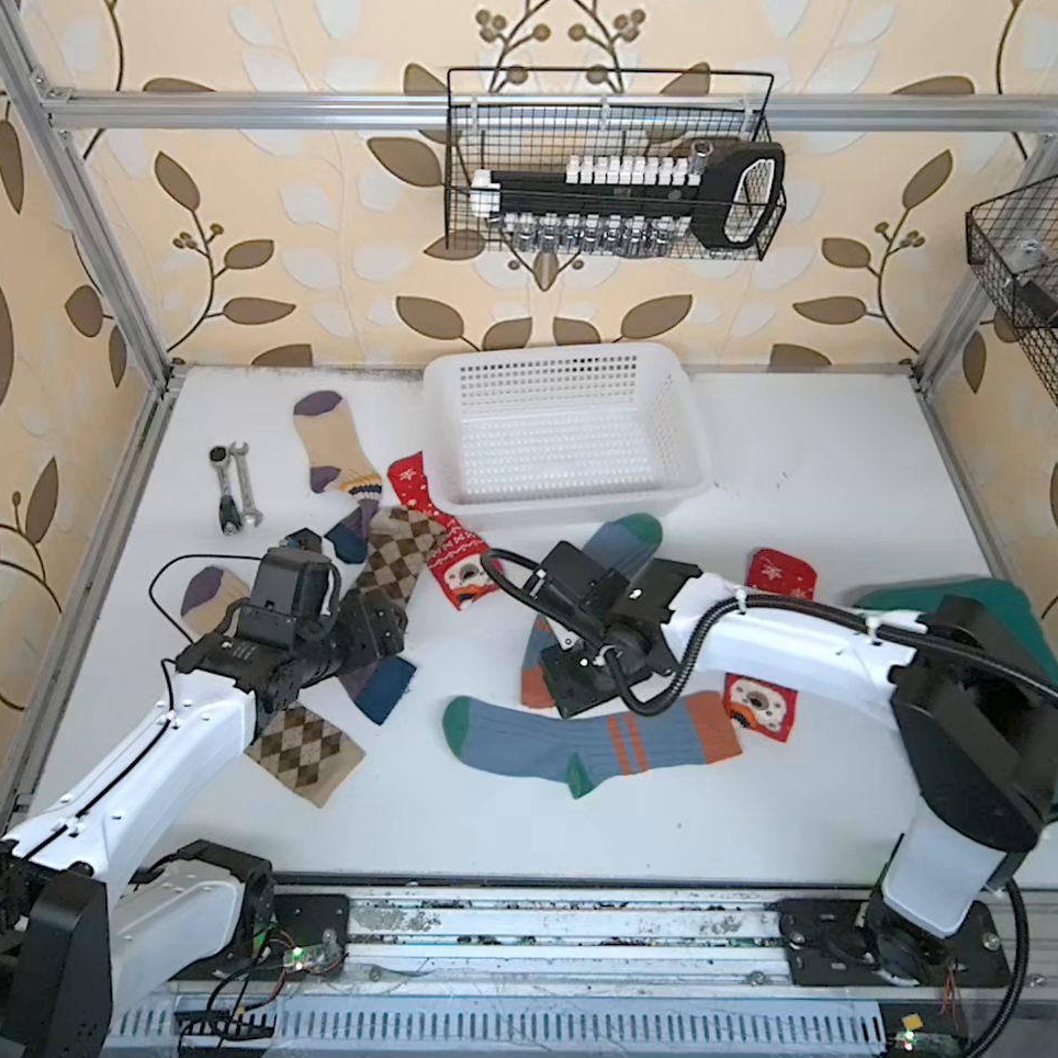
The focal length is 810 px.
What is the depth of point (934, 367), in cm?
123.0
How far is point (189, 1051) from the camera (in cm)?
69.7
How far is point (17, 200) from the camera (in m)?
0.931
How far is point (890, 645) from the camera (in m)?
0.498
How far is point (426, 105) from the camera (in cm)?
92.3
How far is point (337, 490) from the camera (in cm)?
107.1
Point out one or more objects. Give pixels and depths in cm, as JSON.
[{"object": "silver wrench", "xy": [238, 451], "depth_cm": 113.0}, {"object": "green handled ratchet wrench", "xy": [231, 517], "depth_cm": 104.9}, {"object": "black socket set holder", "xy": [731, 193], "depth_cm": 85.3}, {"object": "white plastic basket", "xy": [514, 437], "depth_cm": 115.2}]
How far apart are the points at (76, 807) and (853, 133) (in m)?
1.032
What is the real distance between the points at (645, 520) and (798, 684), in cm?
48.6
